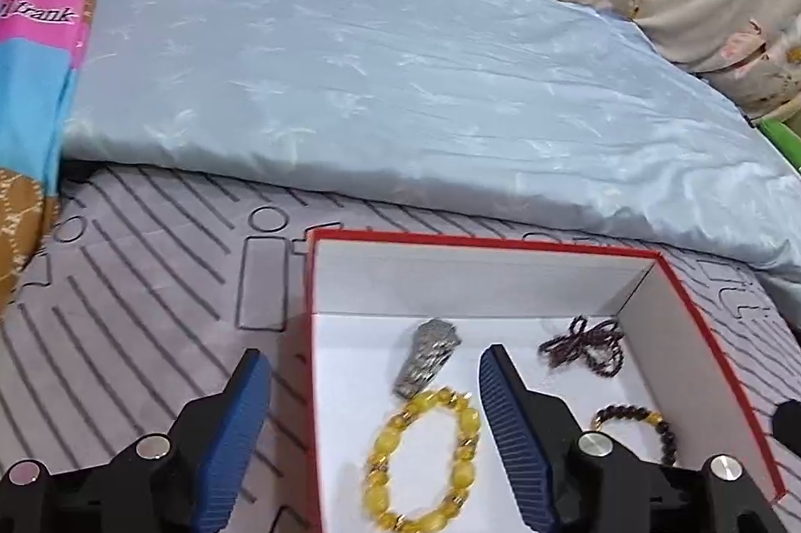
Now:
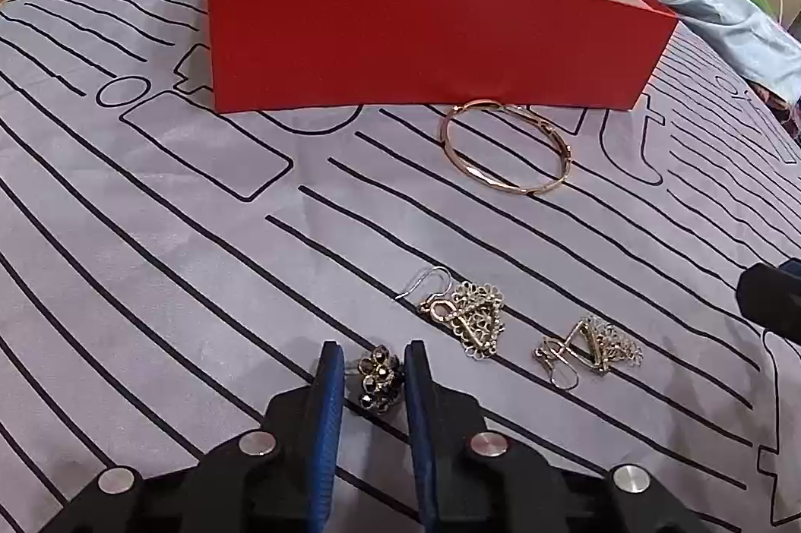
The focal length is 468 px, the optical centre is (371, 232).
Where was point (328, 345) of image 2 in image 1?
out of view
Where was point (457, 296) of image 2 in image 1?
out of view
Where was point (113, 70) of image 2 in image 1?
out of view
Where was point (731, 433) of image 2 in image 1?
out of view
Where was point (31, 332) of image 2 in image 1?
out of view
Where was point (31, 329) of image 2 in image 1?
out of view
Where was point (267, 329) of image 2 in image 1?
out of view
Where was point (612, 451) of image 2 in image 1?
out of view
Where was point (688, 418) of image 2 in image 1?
out of view
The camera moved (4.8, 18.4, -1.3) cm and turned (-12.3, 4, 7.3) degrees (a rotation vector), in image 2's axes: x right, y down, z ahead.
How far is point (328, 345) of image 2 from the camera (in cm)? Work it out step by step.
In image 1: out of view, so can't triangulate
Estimated depth ≈ 11.8 cm
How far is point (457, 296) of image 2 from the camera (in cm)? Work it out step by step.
In image 1: out of view, so can't triangulate
Estimated depth ≈ 14.8 cm
